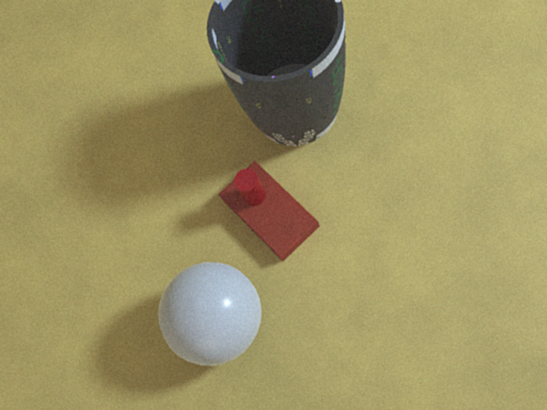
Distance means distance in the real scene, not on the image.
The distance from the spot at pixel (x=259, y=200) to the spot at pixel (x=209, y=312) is 10 cm.
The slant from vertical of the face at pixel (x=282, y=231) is 90 degrees.
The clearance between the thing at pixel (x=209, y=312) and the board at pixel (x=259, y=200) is 3 cm.
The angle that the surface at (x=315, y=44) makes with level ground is 84 degrees.
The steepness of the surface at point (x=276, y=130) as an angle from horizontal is 83 degrees.
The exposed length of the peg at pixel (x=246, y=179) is 3 cm.
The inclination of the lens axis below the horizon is 69 degrees.
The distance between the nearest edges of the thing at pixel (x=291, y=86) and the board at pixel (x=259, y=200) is 2 cm.
